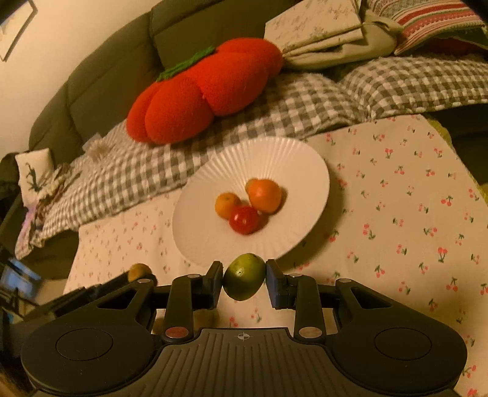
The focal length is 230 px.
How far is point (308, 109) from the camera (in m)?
0.339
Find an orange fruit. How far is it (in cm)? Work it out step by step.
Pixel: (226, 202)
Endpoints: (218, 214), (234, 193)
Span in the image = sqrt((234 - 218)**2 + (214 - 193)**2) = 26 px
Physical span ~ 3.5 cm
Depth = focal length * physical span / span in the image = 230 * 3.5 / 26 = 31.0 cm
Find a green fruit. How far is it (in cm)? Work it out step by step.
Pixel: (244, 276)
Endpoints: (230, 297), (257, 256)
Span in the image = sqrt((257 - 230)**2 + (297 - 256)**2) = 49 px
Physical span ~ 2.9 cm
Depth = focal length * physical span / span in the image = 230 * 2.9 / 49 = 13.6 cm
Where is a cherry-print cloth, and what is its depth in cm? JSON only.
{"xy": [402, 225], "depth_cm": 20.5}
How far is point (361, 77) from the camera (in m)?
0.348
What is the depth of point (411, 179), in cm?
22.6
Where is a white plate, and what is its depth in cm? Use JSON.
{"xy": [206, 239], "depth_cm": 28.6}
